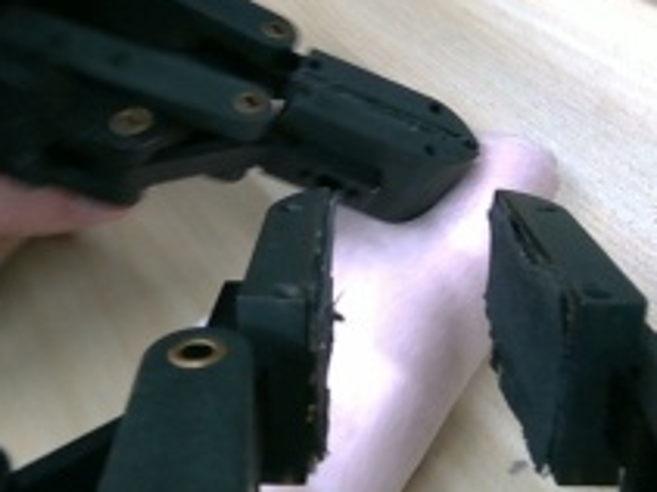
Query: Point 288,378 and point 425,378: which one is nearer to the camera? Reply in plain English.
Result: Point 288,378 is closer.
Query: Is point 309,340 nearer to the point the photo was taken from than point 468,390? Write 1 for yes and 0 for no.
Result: 1
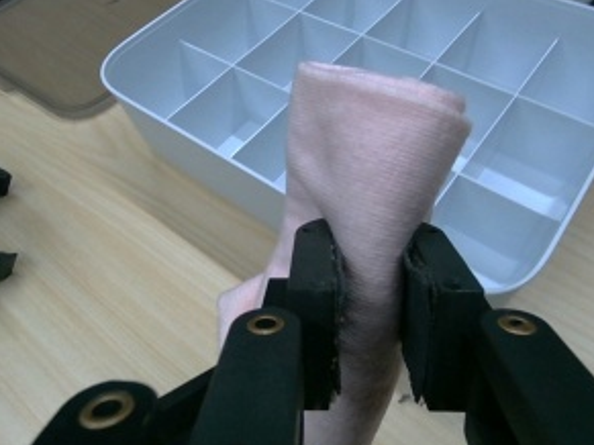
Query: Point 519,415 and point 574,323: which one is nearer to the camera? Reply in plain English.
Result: Point 519,415 is closer.
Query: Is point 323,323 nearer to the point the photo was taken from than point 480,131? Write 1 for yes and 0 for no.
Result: 1
